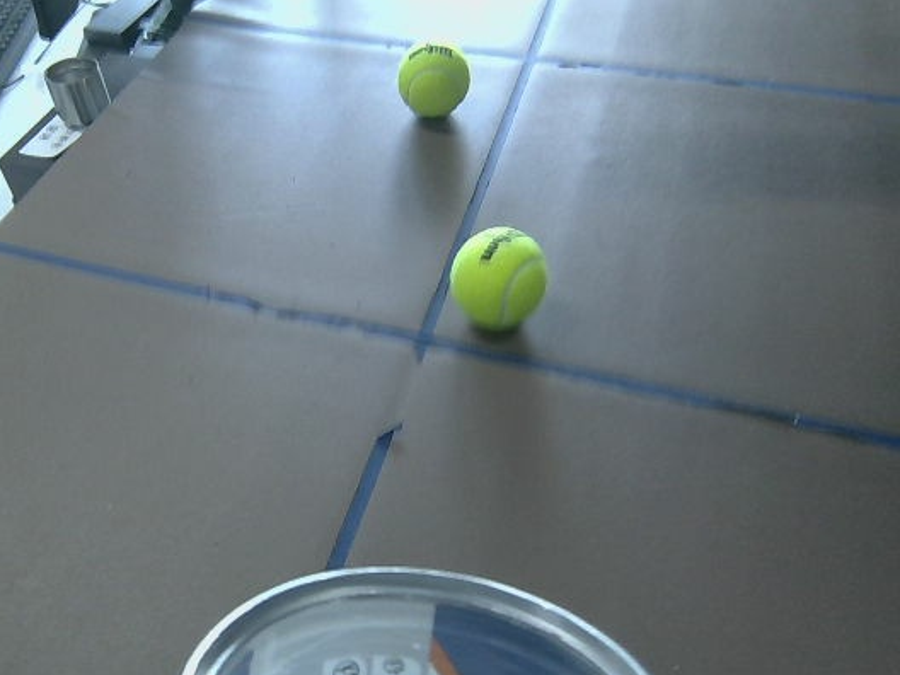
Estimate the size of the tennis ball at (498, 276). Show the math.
Actual span ≈ 6.7 cm
Edges: (465, 310), (534, 242)
Span in pixels = √((534 − 465)² + (310 − 242)²) = 97 px
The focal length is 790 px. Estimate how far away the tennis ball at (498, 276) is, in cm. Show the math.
Depth = focal length × actual span / span in pixels = 790 × 6.7 / 97 = 54.6 cm
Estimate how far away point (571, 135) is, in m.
0.735
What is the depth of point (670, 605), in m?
0.439
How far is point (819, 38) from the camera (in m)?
0.814
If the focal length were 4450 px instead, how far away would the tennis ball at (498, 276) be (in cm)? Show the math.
Depth = focal length × actual span / span in pixels = 4450 × 6.7 / 97 = 307.4 cm
